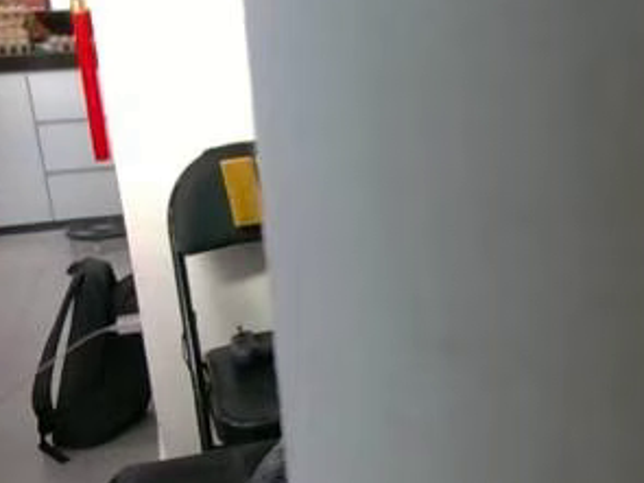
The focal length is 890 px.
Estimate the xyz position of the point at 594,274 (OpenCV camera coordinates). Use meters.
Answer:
(0.017, 0.002, 0.053)

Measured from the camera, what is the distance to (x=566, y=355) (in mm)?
55

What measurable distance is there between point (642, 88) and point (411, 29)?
1.5cm

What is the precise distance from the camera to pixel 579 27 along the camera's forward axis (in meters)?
0.051

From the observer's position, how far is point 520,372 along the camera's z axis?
0.182 feet

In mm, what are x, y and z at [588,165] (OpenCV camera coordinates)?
(16, -5, 53)

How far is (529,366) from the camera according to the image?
55 mm

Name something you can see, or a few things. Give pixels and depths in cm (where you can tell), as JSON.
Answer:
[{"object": "leg", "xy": [607, 307], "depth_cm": 5.4}, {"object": "black folding chair", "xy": [201, 208]}]

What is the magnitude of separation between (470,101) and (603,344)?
0.057ft

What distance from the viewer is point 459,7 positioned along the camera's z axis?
5.4cm

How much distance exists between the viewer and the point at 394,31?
56 mm

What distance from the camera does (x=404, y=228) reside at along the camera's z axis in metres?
0.057

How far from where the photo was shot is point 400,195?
57 millimetres
